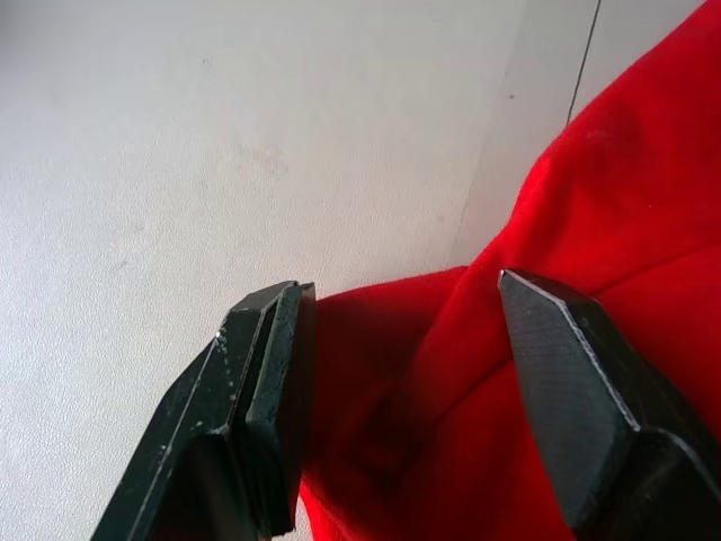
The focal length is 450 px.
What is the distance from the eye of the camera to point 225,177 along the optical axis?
0.13 metres

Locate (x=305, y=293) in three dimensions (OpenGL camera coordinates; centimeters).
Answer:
(-1.1, -0.5, -8.3)

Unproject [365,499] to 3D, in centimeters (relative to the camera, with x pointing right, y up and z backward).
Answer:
(0.1, -4.3, -8.1)

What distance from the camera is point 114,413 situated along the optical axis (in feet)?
0.34

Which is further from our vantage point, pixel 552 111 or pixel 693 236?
pixel 552 111

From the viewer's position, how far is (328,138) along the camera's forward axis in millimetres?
134

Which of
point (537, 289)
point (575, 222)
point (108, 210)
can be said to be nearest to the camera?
point (537, 289)

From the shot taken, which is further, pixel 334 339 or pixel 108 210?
pixel 108 210

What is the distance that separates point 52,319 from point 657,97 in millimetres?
162

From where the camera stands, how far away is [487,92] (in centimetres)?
13.9

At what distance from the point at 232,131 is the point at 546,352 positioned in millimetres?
110

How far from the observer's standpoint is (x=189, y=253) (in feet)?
0.39

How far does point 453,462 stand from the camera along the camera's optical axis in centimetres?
8.5

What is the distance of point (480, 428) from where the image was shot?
0.09m

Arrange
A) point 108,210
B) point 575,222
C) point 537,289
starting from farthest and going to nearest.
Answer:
1. point 108,210
2. point 575,222
3. point 537,289

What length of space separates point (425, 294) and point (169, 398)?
56mm

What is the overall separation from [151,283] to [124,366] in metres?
0.02

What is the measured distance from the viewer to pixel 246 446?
0.192 feet

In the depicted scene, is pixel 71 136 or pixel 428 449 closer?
pixel 428 449

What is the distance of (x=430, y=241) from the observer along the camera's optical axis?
121 mm

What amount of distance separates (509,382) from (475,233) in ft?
0.15

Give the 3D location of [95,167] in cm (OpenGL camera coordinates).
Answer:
(-8.1, 3.0, -13.2)
